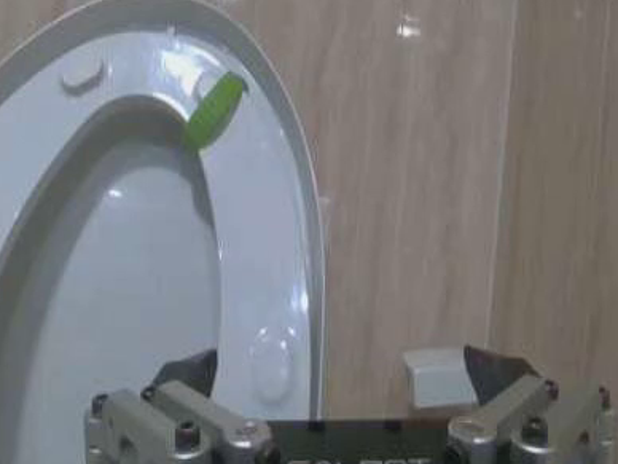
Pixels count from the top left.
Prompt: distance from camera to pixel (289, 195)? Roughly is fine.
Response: 0.49 m.

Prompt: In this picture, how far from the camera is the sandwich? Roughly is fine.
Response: The camera can't see the sandwich from here.

